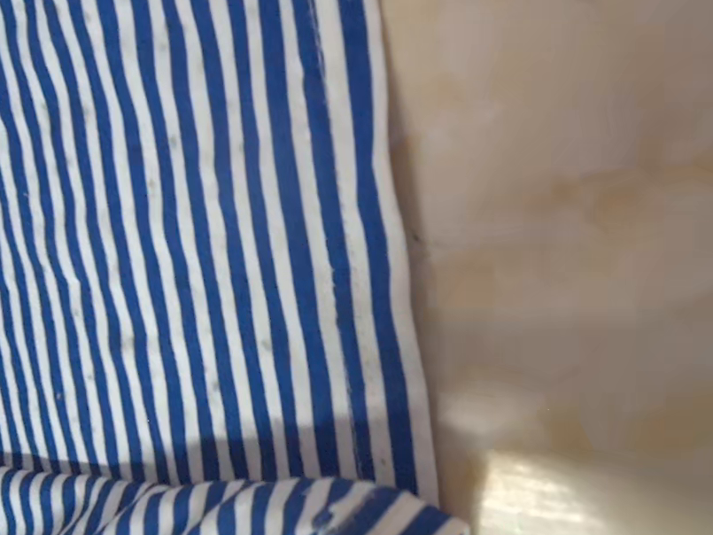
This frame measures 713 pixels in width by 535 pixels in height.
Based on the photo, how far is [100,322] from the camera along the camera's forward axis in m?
0.161

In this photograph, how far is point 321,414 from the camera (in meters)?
0.135

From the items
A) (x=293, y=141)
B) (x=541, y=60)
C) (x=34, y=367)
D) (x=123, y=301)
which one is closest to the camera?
(x=541, y=60)

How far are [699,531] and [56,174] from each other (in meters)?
0.165

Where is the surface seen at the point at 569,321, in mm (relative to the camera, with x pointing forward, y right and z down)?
(111, 38, 9)

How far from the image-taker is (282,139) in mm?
127

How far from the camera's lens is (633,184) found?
103mm

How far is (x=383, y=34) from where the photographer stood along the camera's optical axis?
11.6cm

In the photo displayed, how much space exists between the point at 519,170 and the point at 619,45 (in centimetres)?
2.4

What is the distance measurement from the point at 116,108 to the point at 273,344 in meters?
0.068

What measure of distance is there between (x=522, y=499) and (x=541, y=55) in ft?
0.256

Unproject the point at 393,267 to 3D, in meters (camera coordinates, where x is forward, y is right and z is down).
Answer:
(0.122, 0.007, 0.000)

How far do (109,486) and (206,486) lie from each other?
37mm

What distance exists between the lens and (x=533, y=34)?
10.5 centimetres

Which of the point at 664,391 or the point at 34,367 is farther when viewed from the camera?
the point at 34,367

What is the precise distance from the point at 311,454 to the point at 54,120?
0.353ft

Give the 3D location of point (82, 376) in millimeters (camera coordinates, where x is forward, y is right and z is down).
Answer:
(168, -81, 30)

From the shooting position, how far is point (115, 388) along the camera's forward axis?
0.163m

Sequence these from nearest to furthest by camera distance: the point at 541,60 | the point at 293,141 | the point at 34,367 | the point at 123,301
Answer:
the point at 541,60
the point at 293,141
the point at 123,301
the point at 34,367

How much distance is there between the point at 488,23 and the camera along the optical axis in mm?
108

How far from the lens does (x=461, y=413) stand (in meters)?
0.123

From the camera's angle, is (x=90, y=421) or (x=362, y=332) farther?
(x=90, y=421)
